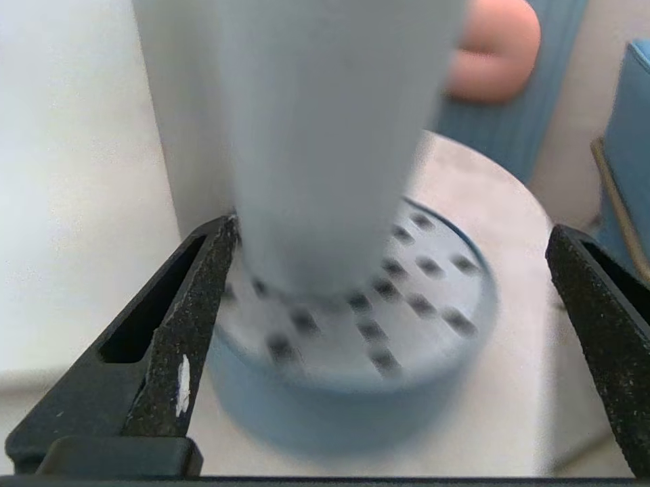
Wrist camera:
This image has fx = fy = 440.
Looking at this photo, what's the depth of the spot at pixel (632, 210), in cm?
63.5 cm.
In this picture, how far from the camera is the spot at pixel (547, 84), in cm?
90.1 cm.
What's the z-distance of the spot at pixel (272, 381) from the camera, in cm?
16.1 cm.
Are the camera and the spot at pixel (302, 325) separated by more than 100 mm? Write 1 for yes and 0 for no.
1
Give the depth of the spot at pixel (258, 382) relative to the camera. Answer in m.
0.167 m.
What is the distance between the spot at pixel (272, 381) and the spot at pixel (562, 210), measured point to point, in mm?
1082 mm.
